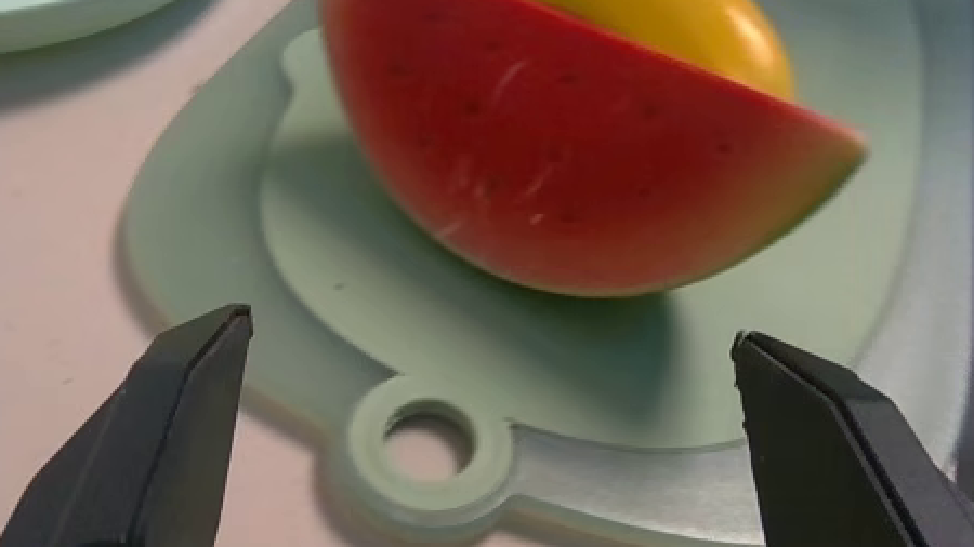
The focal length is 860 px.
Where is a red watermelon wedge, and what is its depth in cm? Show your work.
Location: (578, 161)
Opposite edges: (495, 274), (597, 29)
Size in pixels = √((597 − 495)² + (274 − 29)²) = 265 px
Physical size ≈ 5.4 cm
Depth = focal length × physical size ÷ size in pixels = 860 × 5.4 ÷ 265 = 17.5 cm
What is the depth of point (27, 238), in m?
0.200
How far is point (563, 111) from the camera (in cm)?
16.3
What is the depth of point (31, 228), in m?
0.202
